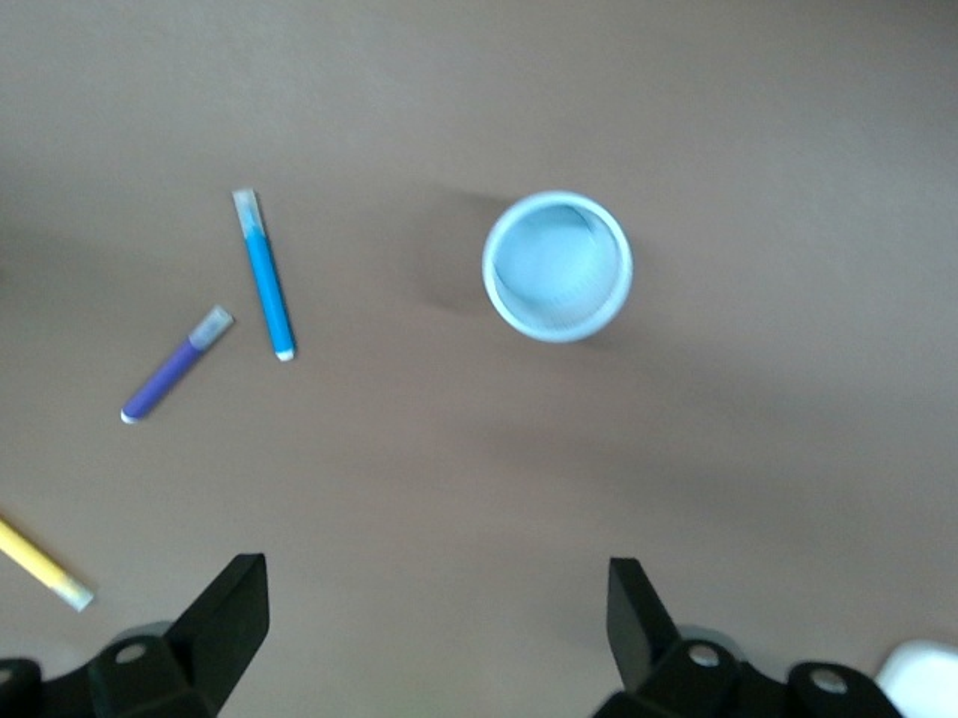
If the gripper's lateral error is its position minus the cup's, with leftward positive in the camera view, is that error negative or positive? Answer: Positive.
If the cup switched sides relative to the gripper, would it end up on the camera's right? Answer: No.
